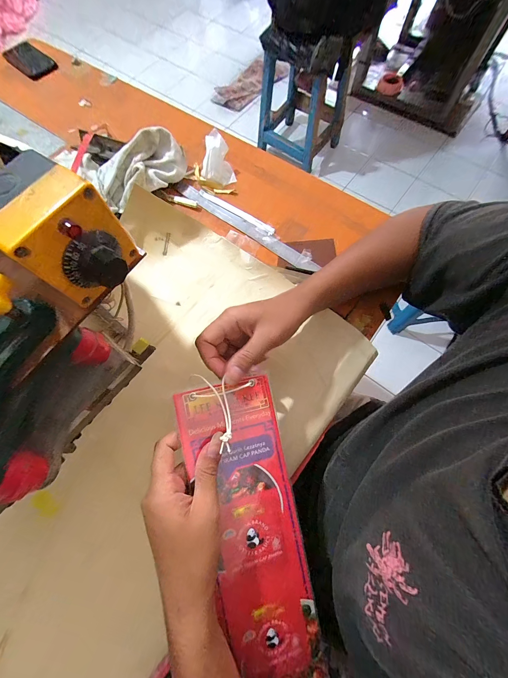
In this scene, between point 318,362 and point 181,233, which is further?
point 181,233

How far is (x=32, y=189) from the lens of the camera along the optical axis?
174 millimetres

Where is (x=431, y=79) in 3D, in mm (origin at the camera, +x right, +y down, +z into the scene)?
(1222, -1781, 1801)

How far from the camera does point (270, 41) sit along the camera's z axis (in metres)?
1.250

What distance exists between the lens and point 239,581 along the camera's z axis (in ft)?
0.909

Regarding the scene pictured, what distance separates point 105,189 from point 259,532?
572mm

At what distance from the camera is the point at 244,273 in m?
0.436

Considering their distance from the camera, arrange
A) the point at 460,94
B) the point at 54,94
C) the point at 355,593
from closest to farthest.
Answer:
1. the point at 355,593
2. the point at 54,94
3. the point at 460,94

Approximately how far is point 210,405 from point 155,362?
6.18 inches

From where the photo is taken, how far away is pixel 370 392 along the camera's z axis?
1.164 meters

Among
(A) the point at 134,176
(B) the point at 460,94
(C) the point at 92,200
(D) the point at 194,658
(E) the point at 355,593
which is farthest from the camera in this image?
(B) the point at 460,94

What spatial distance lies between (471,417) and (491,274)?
150 millimetres

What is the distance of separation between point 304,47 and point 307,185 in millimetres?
1261

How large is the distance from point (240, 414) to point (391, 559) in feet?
0.585

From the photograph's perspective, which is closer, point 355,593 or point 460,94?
point 355,593

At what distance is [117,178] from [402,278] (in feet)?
1.672

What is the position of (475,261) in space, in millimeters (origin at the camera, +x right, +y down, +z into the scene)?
(235, -82, 279)

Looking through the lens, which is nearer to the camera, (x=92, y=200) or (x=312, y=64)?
(x=92, y=200)

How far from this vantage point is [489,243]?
0.264 metres

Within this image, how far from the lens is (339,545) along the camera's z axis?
11.61 inches

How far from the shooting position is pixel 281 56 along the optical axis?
4.120 feet

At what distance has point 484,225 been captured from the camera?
0.914 feet

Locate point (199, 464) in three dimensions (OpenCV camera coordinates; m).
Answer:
(-0.055, 0.128, 0.267)
